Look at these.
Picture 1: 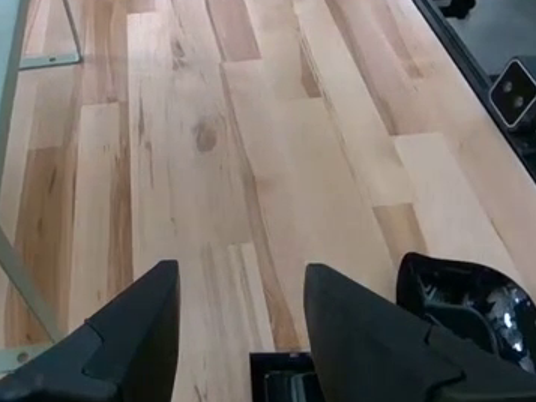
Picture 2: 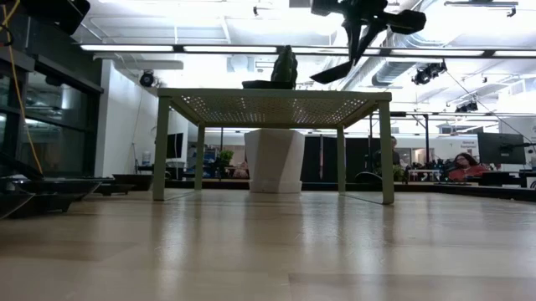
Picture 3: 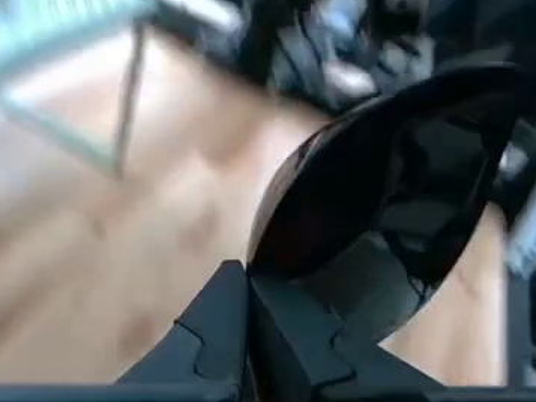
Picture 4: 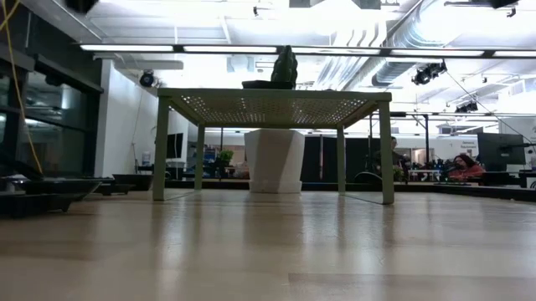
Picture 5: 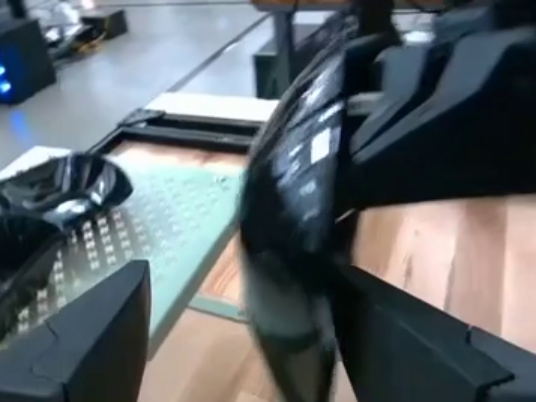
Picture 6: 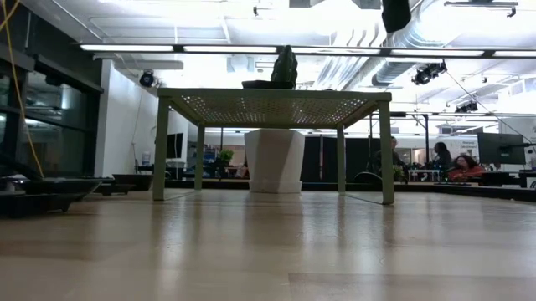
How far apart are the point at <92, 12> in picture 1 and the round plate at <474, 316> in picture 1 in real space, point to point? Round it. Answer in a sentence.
The straight-line distance between the point at <92, 12> in picture 1 and the round plate at <474, 316> in picture 1 is 19 inches.
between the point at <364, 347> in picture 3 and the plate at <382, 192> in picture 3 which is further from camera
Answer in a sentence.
Of the point at <364, 347> in picture 3 and the plate at <382, 192> in picture 3, the more distant from the viewpoint is the plate at <382, 192> in picture 3.
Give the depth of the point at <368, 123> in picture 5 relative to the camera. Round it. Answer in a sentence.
The point at <368, 123> in picture 5 has a depth from the camera of 7 inches.
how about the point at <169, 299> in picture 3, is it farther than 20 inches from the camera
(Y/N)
N
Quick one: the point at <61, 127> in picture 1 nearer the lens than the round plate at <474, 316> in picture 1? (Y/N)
N
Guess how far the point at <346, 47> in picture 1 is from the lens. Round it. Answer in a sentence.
The photo places the point at <346, 47> in picture 1 at a depth of 20 inches.
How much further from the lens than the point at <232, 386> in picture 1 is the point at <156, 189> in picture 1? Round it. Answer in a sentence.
The offset in depth of the point at <156, 189> in picture 1 relative to the point at <232, 386> in picture 1 is 3 inches.
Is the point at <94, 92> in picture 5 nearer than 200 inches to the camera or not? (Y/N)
Y
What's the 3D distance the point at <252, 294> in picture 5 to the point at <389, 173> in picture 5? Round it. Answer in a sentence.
Between the point at <252, 294> in picture 5 and the point at <389, 173> in picture 5, the distance is 3 inches.
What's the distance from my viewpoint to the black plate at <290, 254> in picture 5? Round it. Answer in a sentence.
The camera sees the black plate at <290, 254> in picture 5 at a depth of 4 inches.
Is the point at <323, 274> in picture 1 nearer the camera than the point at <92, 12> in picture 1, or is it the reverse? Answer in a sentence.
Between the point at <323, 274> in picture 1 and the point at <92, 12> in picture 1, the lens is nearest to the point at <323, 274> in picture 1.
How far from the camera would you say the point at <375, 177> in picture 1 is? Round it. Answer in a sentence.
The point at <375, 177> in picture 1 appears at a camera distance of 16 inches.
